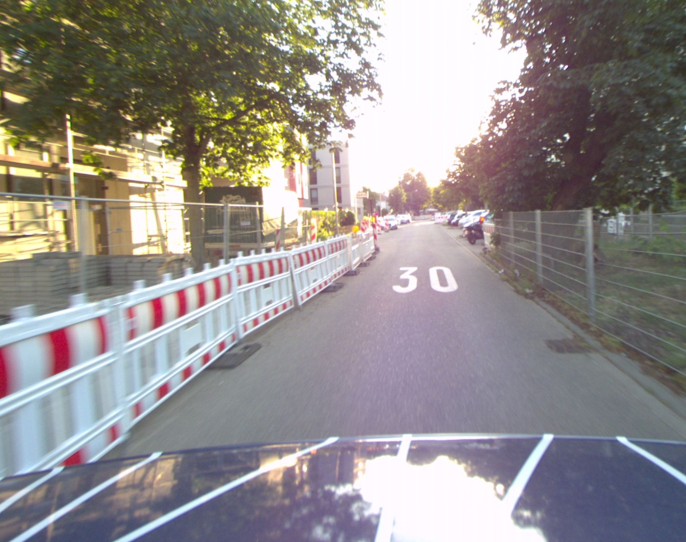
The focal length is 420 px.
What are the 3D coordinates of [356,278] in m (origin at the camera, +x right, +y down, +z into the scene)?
(0.48, 0.18, 11.63)

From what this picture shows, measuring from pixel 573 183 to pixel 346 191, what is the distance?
172 ft

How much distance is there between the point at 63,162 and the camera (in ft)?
49.4

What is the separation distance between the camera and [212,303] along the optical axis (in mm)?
4924

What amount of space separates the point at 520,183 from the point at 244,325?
7.01 metres

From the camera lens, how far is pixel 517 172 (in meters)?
9.20

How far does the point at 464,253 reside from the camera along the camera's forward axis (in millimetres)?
16761

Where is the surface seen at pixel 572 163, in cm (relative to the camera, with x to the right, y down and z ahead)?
(556, -258, 913)

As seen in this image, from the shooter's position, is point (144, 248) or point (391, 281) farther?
point (144, 248)

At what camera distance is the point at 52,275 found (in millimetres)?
7852

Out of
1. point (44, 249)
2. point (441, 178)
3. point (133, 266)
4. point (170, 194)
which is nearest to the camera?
point (133, 266)

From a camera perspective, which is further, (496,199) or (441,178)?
(441,178)

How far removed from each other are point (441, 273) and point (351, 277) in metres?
2.49

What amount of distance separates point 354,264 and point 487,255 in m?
5.10

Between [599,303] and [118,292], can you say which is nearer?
[599,303]

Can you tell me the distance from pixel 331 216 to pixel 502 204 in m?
30.5

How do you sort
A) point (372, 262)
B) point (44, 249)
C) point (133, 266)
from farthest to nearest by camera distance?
1. point (372, 262)
2. point (44, 249)
3. point (133, 266)

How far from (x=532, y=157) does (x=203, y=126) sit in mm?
8616

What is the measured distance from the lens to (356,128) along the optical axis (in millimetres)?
13568

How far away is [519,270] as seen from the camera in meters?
9.39

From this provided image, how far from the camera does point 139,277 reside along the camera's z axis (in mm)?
8992

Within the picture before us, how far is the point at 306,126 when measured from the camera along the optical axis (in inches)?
441

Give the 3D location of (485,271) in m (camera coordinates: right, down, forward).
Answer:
(4.10, 0.02, 11.44)
